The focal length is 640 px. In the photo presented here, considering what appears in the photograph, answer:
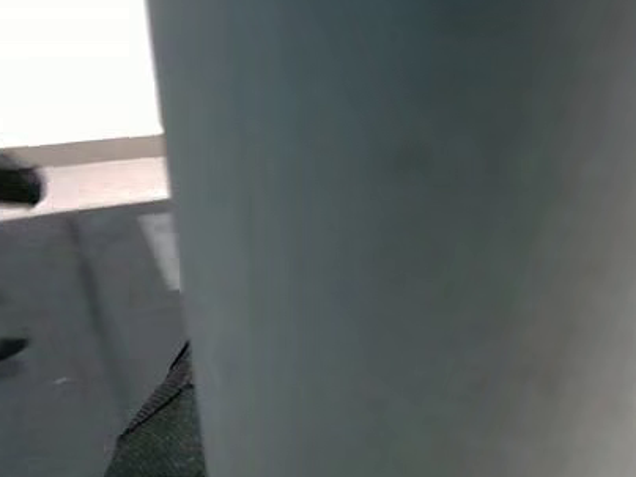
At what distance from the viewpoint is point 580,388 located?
48mm

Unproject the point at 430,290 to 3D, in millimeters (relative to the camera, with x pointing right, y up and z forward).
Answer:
(8, -4, 46)

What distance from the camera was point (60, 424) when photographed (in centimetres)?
26.1

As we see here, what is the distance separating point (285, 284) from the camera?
0.162 ft

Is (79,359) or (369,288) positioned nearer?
(369,288)

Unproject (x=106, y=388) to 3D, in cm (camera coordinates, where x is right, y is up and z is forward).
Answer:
(-9.1, -6.4, 27.7)

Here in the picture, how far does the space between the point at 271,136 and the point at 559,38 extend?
20 mm

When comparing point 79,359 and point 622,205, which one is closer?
point 622,205

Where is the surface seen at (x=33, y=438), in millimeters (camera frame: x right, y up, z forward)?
(-112, -79, 254)

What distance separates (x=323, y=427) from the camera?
0.054 metres

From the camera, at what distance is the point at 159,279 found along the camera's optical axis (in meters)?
0.330

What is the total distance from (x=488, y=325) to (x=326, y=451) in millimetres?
19

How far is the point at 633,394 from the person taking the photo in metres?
0.048

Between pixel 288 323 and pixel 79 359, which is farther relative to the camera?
pixel 79 359

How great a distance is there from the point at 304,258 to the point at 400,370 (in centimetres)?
1.2

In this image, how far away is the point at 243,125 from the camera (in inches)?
1.81

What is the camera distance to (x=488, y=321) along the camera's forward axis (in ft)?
0.151

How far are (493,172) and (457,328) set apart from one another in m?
0.012

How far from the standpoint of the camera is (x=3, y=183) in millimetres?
238
